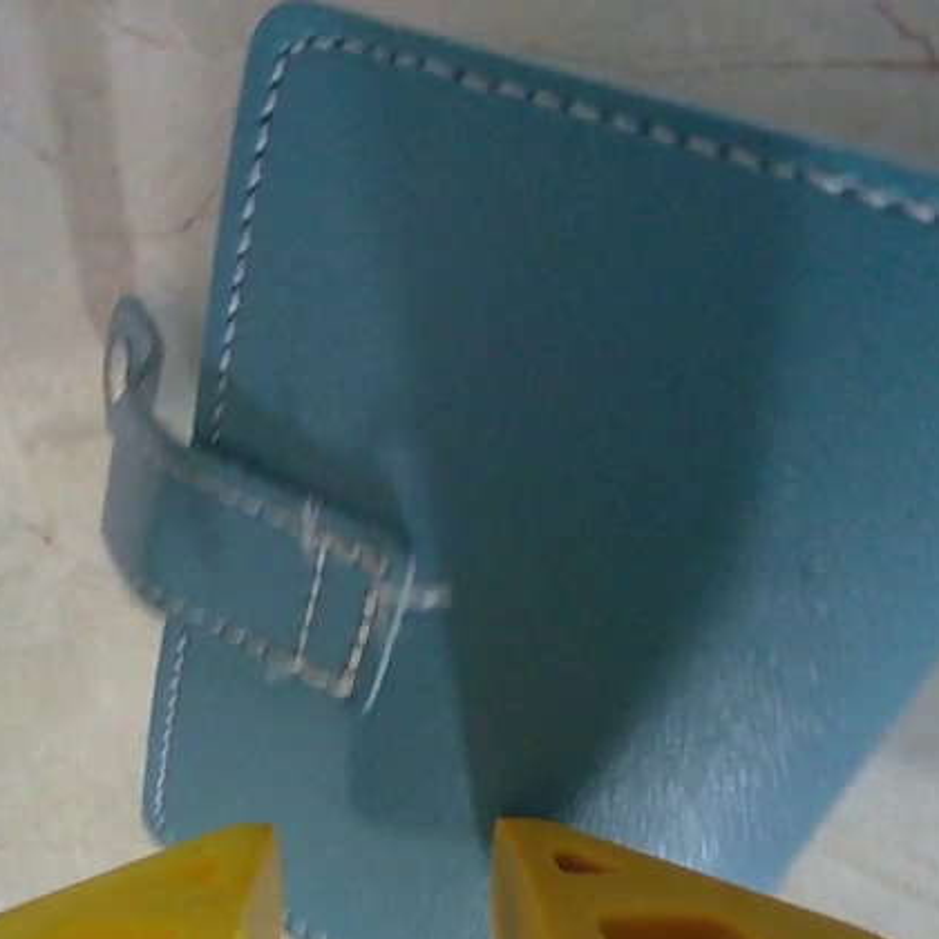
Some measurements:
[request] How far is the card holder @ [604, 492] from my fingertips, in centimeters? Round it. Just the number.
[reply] 5
